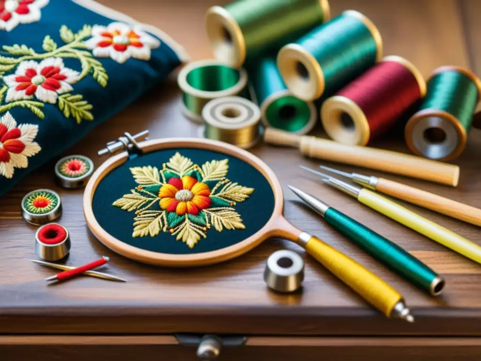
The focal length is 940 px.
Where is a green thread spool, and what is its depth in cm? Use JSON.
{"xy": [329, 56], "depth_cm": 69.0}
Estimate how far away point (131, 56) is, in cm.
72.3
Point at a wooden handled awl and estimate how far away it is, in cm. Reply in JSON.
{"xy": [368, 158], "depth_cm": 68.0}
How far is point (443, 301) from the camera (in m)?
0.589
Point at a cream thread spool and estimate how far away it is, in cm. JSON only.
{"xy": [208, 85], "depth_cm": 77.4}
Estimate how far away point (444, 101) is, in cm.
68.1
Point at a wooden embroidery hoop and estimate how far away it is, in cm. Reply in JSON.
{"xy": [202, 257], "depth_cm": 59.6}
